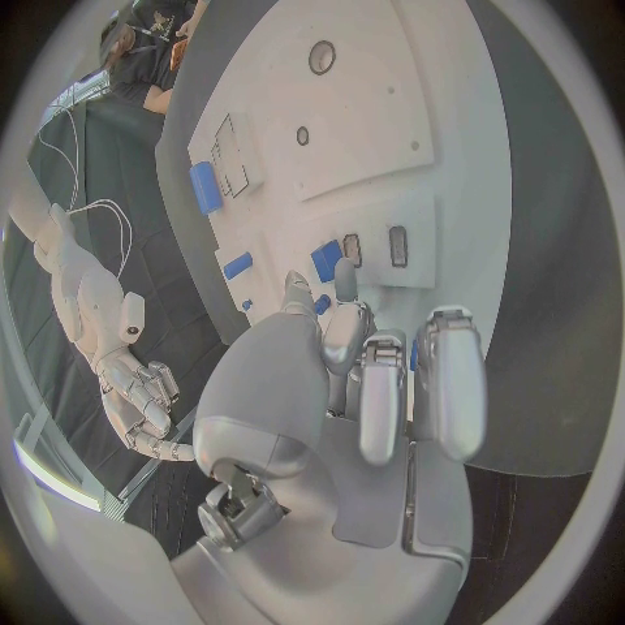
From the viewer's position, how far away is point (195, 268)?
16.24 inches

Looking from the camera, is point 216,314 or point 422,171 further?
point 216,314

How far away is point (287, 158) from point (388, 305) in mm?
134

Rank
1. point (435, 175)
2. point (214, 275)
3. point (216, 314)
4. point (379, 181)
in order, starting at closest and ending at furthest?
point (435, 175), point (379, 181), point (214, 275), point (216, 314)

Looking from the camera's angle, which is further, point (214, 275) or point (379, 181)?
point (214, 275)

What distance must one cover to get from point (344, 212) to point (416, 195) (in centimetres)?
5.3

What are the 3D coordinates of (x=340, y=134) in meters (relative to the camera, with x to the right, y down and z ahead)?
(0.017, -0.099, 0.096)

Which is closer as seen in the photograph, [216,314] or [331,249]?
[331,249]

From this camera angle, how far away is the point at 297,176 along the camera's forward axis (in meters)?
0.131

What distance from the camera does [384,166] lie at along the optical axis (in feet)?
0.299

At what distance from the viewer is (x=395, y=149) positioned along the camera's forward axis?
8.2cm

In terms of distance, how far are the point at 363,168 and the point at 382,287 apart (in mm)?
75

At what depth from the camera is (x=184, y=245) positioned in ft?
1.348

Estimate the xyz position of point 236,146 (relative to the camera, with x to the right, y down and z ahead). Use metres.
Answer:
(-0.080, -0.138, 0.138)

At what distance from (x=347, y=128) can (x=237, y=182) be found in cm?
12.2

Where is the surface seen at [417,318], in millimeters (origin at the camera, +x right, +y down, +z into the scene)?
(84, 2, 131)

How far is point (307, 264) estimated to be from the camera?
172mm

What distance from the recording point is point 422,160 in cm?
7.7

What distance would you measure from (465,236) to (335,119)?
0.349 ft

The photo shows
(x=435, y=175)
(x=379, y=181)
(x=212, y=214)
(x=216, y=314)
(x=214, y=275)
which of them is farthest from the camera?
(x=216, y=314)

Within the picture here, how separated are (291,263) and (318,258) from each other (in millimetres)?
65

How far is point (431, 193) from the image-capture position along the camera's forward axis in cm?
8.7

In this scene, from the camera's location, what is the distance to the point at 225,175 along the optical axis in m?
0.169
